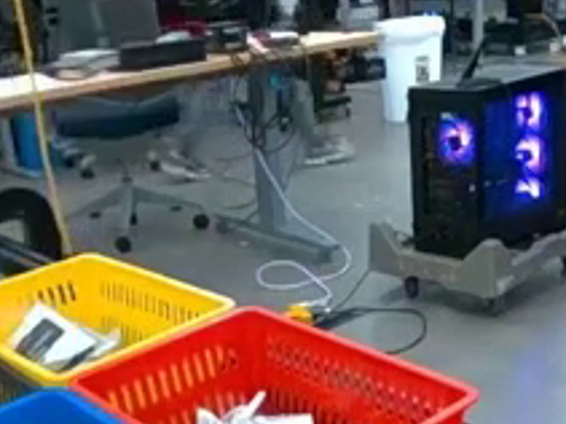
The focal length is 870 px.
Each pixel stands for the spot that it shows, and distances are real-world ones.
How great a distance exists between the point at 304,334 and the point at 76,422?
0.12m

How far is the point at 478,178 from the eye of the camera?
2724mm

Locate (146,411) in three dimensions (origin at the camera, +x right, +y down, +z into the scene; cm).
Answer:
(-6.8, 10.0, 42.5)

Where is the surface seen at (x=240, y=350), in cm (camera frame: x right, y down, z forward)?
(-2.3, 7.5, 45.9)

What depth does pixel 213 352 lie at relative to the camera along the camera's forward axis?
0.45 m

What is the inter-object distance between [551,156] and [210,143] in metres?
2.69

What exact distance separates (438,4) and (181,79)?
134.35 inches

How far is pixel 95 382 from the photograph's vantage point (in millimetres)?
405

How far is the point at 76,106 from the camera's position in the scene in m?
3.44

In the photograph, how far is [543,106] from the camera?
2975 mm

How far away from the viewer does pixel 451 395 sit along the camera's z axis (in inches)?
14.04

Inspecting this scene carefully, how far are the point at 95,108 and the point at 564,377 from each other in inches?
82.51

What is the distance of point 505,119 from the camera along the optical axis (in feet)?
9.20

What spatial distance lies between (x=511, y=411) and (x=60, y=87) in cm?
161.8

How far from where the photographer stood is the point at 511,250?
2.86m

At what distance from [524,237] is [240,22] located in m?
1.45

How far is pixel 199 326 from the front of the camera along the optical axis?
1.466 ft

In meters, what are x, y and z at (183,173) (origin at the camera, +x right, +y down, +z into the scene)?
(-0.541, -0.198, 4.814)
